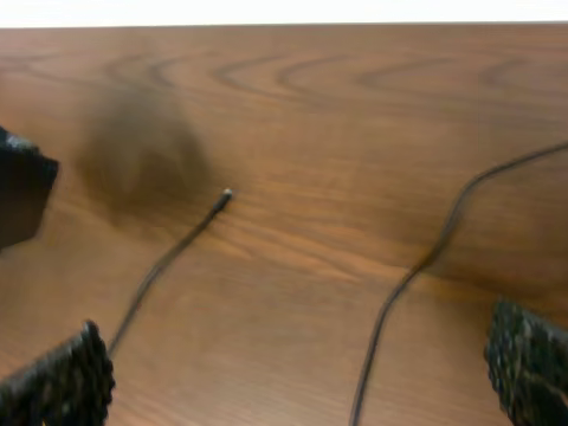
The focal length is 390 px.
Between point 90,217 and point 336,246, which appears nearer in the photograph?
point 336,246

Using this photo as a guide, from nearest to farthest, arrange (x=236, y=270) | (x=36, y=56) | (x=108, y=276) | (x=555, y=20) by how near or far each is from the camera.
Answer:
(x=236, y=270), (x=108, y=276), (x=555, y=20), (x=36, y=56)

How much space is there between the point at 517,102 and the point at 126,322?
0.455m

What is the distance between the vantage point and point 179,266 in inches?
15.38

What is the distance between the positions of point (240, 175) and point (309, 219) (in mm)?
99

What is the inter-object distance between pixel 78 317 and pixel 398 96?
1.365ft

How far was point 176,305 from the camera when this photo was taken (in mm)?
370

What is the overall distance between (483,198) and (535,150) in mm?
74

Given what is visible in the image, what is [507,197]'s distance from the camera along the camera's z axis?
1.144 feet

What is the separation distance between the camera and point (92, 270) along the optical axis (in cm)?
41.3

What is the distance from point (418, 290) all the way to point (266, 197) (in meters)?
0.176

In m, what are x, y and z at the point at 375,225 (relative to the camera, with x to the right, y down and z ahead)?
(0.087, 0.012, 0.364)

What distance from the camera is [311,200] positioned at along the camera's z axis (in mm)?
393

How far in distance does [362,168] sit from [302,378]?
0.210m

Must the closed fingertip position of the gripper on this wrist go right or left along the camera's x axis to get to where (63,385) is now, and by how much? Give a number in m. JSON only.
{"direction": "left", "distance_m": 0.046}

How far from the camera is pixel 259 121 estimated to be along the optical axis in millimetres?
462

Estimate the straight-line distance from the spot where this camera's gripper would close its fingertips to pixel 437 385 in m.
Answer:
0.246

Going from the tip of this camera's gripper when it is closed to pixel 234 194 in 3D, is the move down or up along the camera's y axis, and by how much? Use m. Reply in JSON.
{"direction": "up", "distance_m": 0.054}

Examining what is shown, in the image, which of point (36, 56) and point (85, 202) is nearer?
point (85, 202)

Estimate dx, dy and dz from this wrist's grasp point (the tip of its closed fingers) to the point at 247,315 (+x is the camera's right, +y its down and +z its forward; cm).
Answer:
(-3.3, 5.9, 25.5)

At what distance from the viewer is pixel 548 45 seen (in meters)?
0.422

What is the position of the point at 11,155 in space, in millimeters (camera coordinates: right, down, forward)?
(-174, -37, 243)

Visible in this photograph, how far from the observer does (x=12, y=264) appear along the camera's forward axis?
443mm

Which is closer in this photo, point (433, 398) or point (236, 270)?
point (433, 398)

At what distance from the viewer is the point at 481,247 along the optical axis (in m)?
0.332

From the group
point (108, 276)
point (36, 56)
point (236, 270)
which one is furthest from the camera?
point (36, 56)

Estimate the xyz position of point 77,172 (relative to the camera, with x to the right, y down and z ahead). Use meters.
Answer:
(-0.265, -0.052, 0.491)
